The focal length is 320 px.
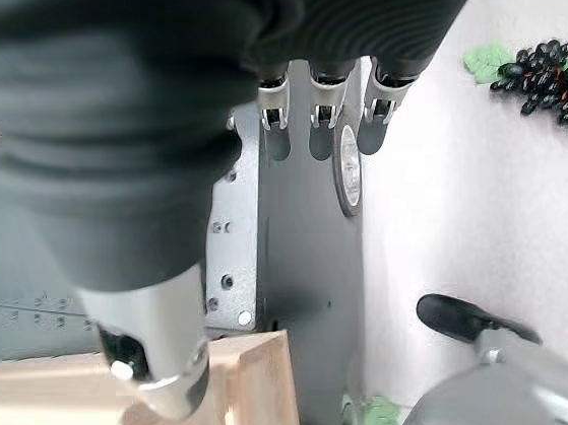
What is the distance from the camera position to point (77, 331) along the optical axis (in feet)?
1.017

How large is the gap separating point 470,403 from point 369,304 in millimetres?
392

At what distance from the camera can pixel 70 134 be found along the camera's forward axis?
0.157 feet

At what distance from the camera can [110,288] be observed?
6.3cm

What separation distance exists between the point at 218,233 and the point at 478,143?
0.560 meters

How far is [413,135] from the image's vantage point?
66.3cm

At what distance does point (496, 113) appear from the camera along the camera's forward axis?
61.5cm

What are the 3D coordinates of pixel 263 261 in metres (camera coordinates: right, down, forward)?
(-0.018, 0.042, 0.274)

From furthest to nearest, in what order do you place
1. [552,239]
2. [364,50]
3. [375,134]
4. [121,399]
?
[552,239]
[375,134]
[121,399]
[364,50]

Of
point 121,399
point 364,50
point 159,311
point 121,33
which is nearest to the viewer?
point 121,33

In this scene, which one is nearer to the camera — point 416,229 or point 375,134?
point 375,134

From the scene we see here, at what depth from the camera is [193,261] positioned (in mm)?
69

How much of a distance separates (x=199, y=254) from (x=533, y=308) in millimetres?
671

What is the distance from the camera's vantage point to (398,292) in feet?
2.030

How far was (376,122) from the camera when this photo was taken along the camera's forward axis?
0.154 meters

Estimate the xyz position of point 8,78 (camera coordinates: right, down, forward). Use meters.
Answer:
(-0.038, -0.018, 0.044)

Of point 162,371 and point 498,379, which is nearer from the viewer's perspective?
point 162,371

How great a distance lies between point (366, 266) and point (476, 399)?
403 mm

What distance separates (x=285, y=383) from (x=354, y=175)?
18.65 inches

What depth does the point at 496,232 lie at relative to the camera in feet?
1.916

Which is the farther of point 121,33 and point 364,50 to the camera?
point 364,50

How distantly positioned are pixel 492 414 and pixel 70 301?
1.273ft

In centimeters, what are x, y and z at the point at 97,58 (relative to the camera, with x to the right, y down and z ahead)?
(-2.5, -2.0, 4.4)
